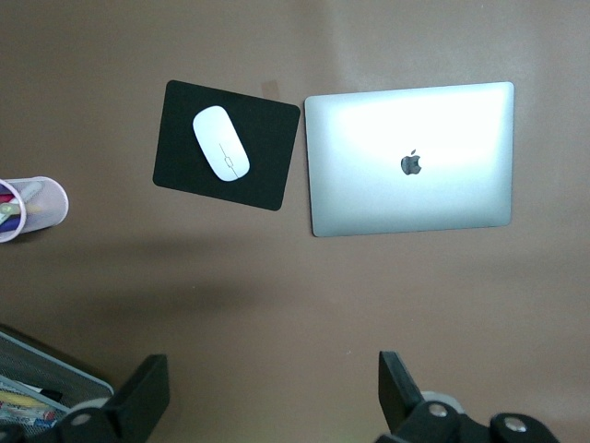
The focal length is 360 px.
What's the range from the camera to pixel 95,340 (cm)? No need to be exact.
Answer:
61
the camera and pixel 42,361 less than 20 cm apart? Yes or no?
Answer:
no
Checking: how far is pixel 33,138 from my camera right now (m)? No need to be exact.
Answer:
0.56
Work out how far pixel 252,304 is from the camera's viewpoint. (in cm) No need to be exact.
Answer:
58
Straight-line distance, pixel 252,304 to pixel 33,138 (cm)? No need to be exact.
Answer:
43
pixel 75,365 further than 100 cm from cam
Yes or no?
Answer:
no
